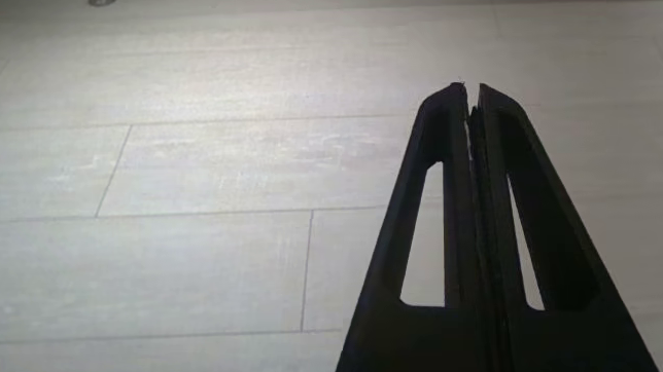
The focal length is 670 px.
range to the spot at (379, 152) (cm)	105
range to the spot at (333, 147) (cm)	107
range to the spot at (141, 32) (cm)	133
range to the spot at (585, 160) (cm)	99
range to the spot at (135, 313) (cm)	90
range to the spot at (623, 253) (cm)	87
